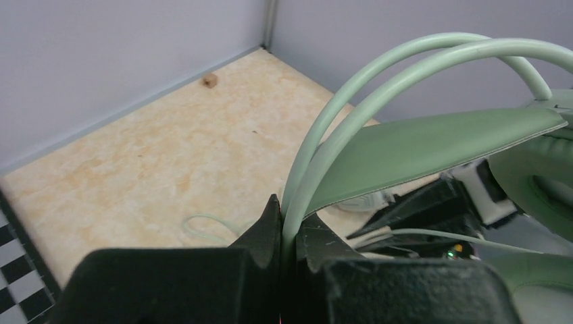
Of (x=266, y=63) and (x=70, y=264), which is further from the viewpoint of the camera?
(x=266, y=63)

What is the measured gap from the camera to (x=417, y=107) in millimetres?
857

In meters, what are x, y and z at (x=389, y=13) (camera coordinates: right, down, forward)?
(0.258, -0.389, 0.760)

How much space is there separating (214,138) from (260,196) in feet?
0.653

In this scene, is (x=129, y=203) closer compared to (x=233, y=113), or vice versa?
(x=129, y=203)

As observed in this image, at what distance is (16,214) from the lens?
53.1cm

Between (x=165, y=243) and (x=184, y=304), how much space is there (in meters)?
0.588

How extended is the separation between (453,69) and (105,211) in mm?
866

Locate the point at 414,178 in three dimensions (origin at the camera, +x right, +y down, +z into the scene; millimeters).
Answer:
(44, 6, 103)

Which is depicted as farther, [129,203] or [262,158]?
[262,158]

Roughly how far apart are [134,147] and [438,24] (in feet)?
2.572

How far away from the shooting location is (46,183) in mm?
578

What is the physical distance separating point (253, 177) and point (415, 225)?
16.83 inches

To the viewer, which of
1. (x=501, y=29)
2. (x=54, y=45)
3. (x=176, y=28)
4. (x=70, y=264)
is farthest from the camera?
(x=176, y=28)

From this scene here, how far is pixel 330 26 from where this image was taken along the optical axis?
2.895 feet

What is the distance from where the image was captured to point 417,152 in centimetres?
10.4

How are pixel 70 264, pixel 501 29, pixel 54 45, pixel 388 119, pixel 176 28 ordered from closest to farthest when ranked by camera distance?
pixel 70 264
pixel 54 45
pixel 501 29
pixel 176 28
pixel 388 119

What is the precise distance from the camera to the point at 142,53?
69.2 cm

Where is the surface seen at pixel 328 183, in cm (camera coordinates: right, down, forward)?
(1.3, 0.7, 10.4)

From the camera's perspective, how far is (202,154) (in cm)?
69.5

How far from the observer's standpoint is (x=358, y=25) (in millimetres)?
827

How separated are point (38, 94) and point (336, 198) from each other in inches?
27.75

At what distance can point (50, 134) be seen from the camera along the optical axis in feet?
2.055
